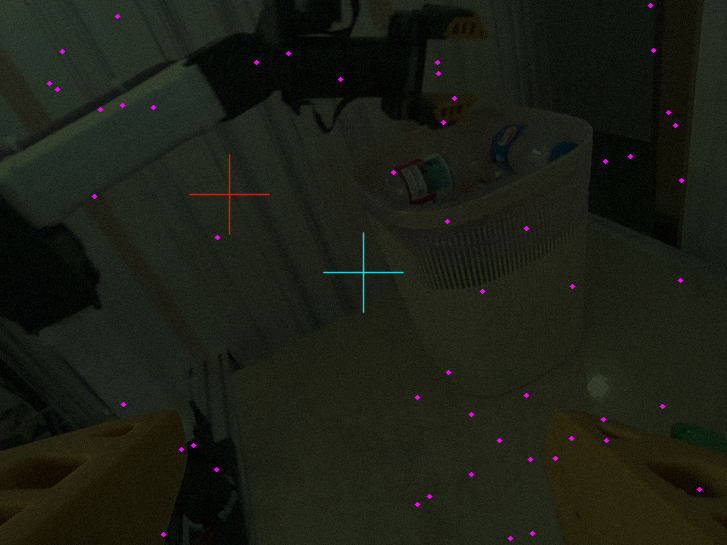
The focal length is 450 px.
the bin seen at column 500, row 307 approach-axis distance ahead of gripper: 36 centimeters
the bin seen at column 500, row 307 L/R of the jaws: right
